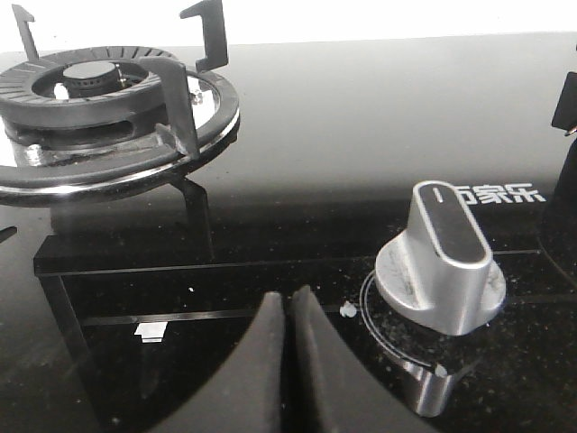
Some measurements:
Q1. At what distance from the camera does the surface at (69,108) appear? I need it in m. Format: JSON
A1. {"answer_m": 0.288}

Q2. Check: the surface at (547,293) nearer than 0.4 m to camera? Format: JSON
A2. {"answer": true}

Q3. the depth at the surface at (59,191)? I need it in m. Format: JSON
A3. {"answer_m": 0.262}

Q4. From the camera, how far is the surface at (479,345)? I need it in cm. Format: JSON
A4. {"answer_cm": 16.3}

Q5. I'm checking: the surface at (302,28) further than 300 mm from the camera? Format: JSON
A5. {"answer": true}

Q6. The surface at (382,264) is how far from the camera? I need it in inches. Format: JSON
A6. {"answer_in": 6.8}

